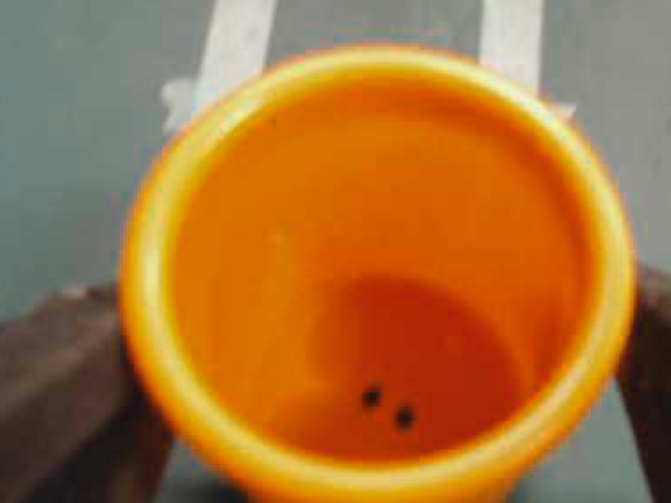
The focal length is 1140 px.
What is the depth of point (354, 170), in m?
0.150
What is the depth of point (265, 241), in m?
0.150
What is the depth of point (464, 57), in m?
0.217
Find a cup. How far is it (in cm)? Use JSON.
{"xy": [377, 254], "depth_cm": 16.1}
